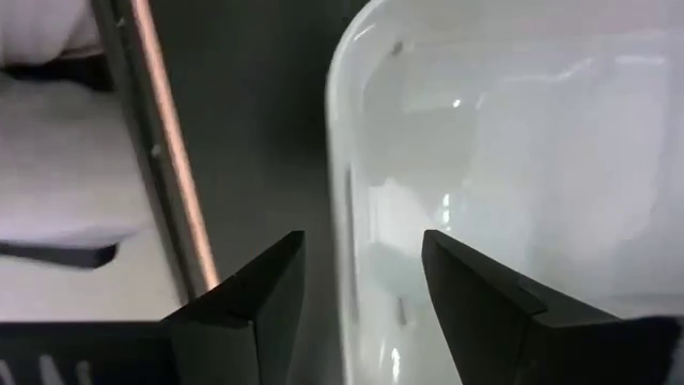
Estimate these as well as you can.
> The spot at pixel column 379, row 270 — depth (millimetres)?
182 mm
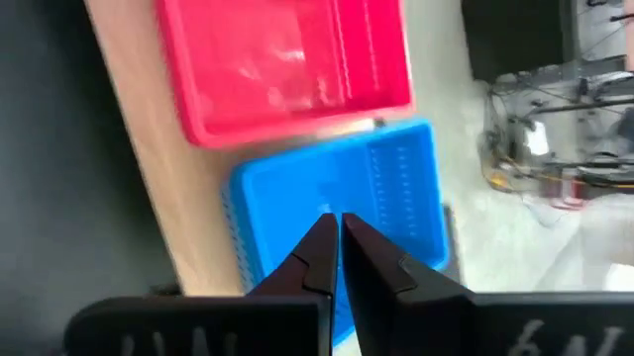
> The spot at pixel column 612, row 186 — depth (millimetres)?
2677 mm
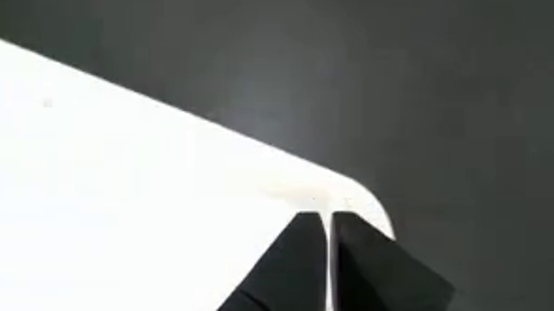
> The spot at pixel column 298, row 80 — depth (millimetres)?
314 mm
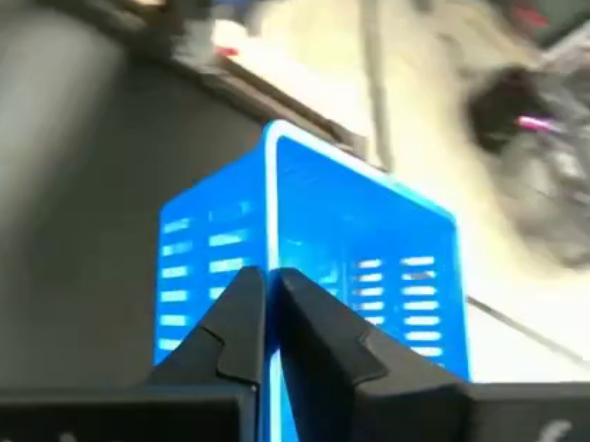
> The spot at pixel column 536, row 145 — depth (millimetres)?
3454 mm
